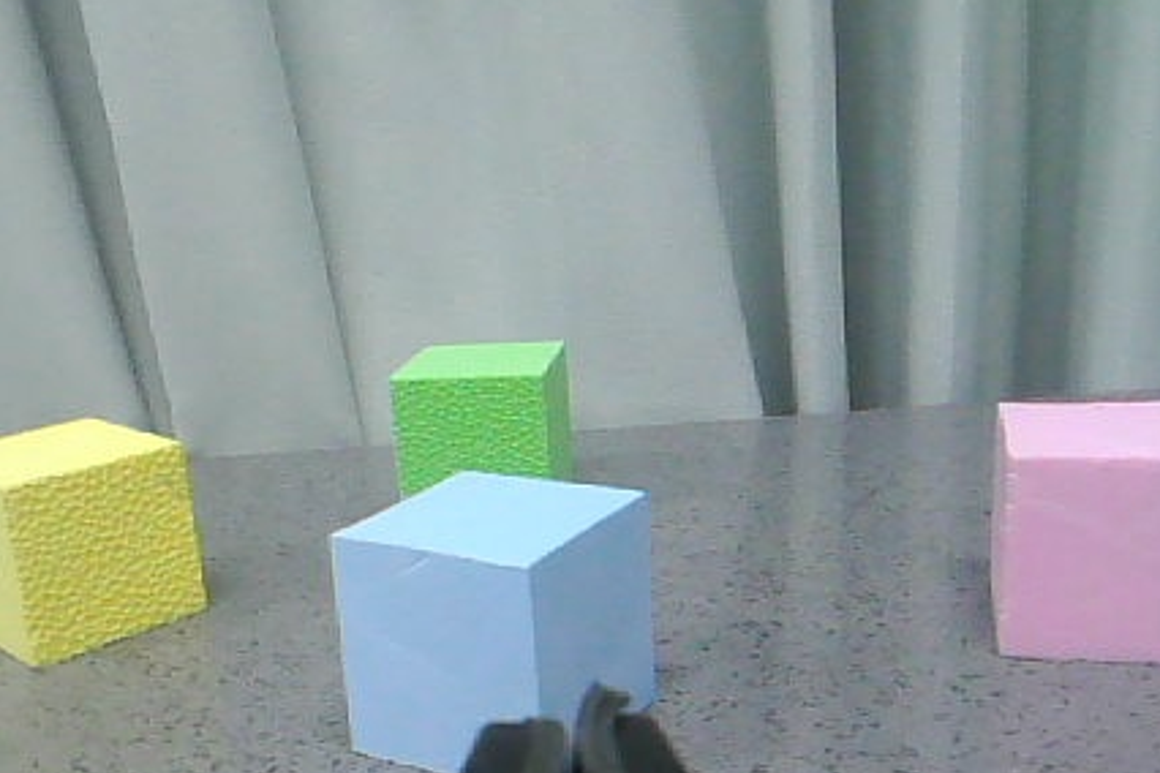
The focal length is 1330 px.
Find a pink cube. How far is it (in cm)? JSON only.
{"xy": [1123, 499], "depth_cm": 35.9}
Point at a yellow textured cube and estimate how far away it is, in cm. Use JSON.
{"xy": [69, 543], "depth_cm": 41.5}
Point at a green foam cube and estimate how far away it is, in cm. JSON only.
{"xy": [483, 406], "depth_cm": 50.5}
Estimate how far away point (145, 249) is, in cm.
60.5
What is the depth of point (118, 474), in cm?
42.2
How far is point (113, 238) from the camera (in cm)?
62.5
